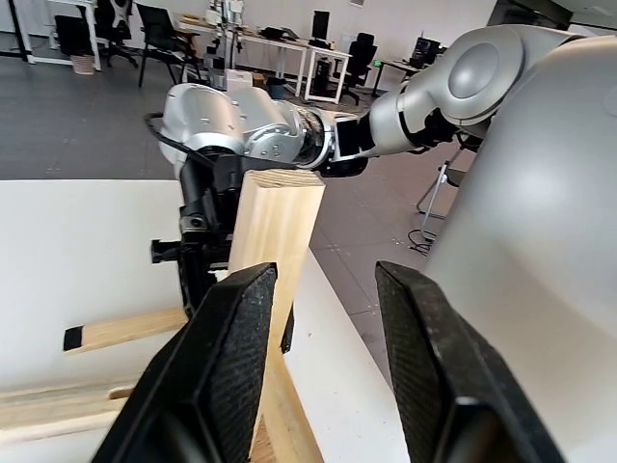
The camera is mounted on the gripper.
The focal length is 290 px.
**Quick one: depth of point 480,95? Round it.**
about 0.26 m

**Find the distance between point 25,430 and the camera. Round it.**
about 0.22 m

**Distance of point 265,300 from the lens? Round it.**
about 0.09 m

